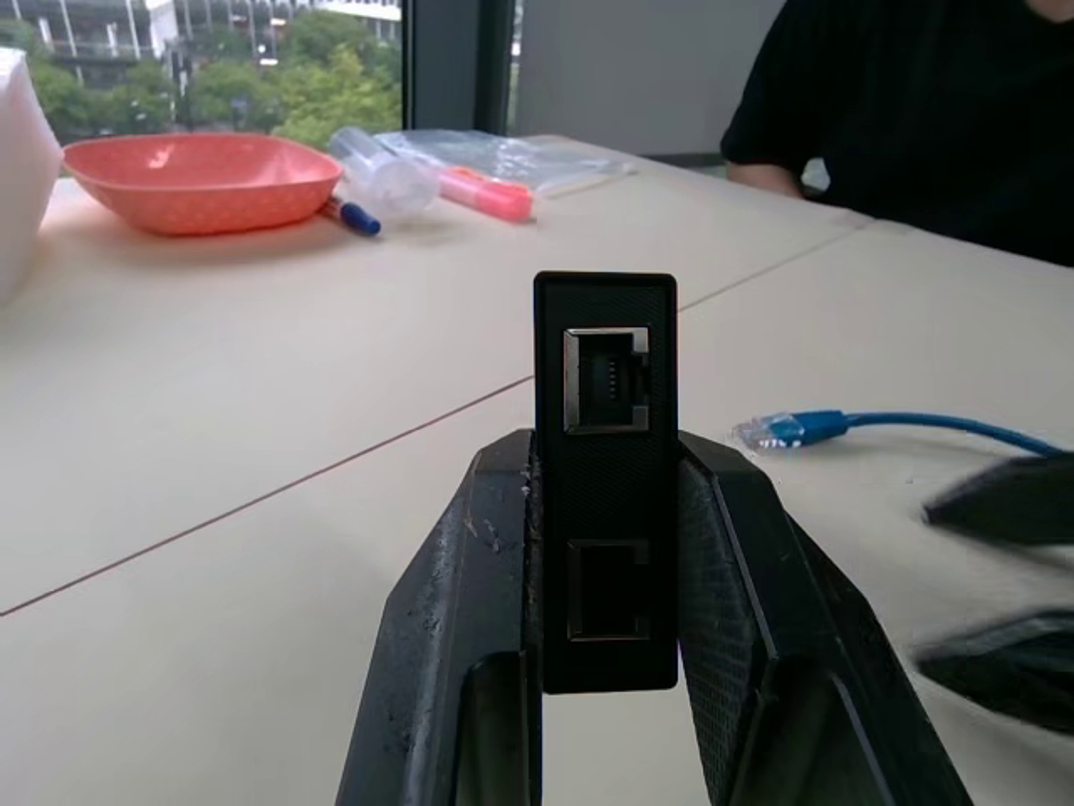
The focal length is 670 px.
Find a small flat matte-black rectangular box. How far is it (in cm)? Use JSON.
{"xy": [604, 477], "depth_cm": 8.6}
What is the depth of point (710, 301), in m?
0.433
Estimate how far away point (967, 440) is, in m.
0.296
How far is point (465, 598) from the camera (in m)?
0.061
